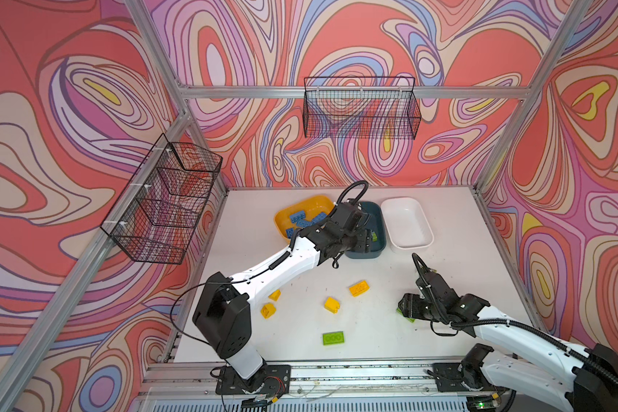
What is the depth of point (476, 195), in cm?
126.4
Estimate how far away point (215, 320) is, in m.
0.458
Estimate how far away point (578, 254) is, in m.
0.747
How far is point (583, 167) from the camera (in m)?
0.740
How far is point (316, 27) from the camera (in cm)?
81.3
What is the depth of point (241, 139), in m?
1.096
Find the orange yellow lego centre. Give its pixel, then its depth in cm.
(356, 289), 91.6 cm
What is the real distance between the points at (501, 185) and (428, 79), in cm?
55.2
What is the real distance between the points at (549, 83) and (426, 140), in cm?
42.3
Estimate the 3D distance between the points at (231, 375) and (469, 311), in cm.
65.1
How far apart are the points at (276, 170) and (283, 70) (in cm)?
43.5
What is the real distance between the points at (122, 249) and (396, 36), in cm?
97.5
